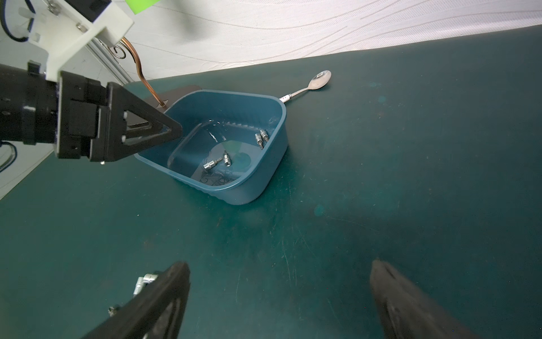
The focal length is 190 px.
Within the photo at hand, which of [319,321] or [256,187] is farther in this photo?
[256,187]

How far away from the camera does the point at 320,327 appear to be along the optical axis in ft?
0.592

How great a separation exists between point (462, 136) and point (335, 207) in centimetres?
20.2

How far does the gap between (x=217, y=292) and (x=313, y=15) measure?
51.3cm

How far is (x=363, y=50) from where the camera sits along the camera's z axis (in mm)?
452

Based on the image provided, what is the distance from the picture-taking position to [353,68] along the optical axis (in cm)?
41.8

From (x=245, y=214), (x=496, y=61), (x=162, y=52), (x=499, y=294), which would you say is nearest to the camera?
(x=499, y=294)

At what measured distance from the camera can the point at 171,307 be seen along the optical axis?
84mm

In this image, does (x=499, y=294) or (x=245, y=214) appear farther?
(x=245, y=214)

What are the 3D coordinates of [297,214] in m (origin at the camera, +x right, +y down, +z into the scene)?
(0.032, 0.059, 0.252)

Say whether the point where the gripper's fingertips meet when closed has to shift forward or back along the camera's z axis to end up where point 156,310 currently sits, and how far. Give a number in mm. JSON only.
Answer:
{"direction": "back", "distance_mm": 23}

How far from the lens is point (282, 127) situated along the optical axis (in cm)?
26.1

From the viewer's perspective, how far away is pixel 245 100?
12.60 inches

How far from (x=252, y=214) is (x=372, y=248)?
15.1cm

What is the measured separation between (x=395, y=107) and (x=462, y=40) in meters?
0.245

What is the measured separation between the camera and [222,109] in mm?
365

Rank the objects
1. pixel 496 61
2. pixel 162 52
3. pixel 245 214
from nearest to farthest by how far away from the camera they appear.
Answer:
pixel 245 214
pixel 496 61
pixel 162 52

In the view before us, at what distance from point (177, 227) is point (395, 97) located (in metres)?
0.413

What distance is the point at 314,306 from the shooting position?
0.191 m

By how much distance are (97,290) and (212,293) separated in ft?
0.555

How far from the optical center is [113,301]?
0.241 meters

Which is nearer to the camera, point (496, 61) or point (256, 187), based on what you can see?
point (256, 187)

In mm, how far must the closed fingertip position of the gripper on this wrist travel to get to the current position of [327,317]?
133

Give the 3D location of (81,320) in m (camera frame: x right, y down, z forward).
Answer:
(-0.241, 0.179, 0.237)

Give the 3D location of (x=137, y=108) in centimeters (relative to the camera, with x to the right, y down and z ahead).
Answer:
(-13.5, -5.4, 18.7)

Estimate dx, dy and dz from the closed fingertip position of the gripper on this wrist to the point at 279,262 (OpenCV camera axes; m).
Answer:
(0.007, 0.053, 0.127)

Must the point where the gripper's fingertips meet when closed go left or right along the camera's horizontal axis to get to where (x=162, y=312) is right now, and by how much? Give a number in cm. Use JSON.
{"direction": "left", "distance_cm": 4.7}
